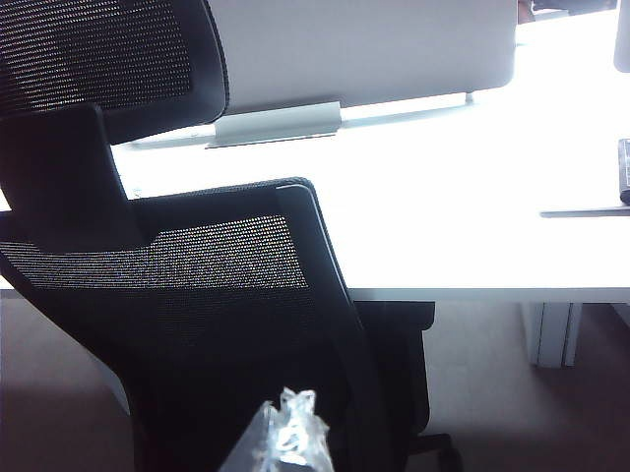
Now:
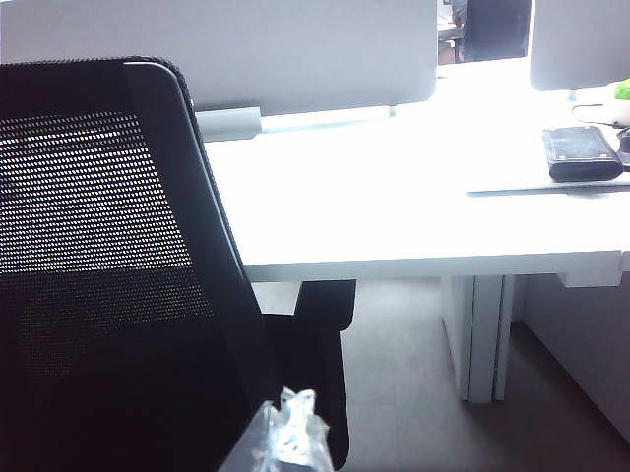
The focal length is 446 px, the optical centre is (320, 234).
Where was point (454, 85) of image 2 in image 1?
[535, 56]
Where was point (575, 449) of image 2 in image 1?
out of view
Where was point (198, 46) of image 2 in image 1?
[283, 48]
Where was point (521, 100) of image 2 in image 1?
[604, 81]
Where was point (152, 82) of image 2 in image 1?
[294, 197]
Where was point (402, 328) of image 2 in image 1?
hidden
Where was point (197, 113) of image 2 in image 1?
[283, 109]
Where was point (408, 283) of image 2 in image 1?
hidden
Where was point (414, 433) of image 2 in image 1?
[485, 392]
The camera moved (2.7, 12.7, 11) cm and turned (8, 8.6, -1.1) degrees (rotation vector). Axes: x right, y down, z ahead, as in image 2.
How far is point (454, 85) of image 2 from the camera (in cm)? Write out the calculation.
Match in image 1: (535, 56)
Lens distortion: small
Without the rotation = (535, 56) rotated by (-8, -8.6, 1.1) degrees = (453, 136)
Shift in y = 136 - 85 = 51 px
Pixels from centre = 136 - 234 = -98 px
Depth = (focal length × move down - pixels from centre × move ahead) / shift = (446 × 12.7 - (-98) × 11) / 51 = (5664.2 - (-1078)) / 51 = 6742.2 / 51 = 132.2 cm
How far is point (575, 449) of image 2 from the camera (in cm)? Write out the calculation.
Match in image 1: out of view, so can't triangulate
Depth by eye ≈ 106.0 cm
